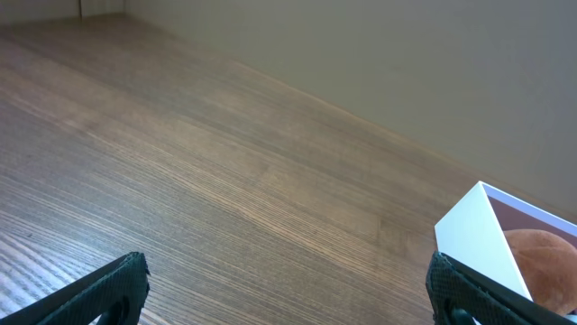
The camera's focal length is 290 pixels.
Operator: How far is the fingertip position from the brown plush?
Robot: 0.349 meters from the fingertips.
